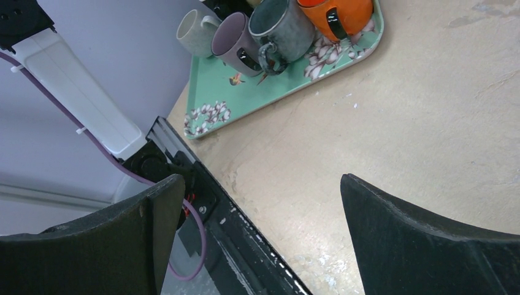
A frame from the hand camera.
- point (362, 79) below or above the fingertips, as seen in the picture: above
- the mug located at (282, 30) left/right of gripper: right
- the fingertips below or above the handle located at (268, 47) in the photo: below
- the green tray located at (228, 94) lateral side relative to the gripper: left
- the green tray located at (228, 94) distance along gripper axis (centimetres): 36.6
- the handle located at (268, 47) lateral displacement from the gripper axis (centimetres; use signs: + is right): +0.7
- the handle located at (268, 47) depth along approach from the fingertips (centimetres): 29.6
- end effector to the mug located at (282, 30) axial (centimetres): 30.4
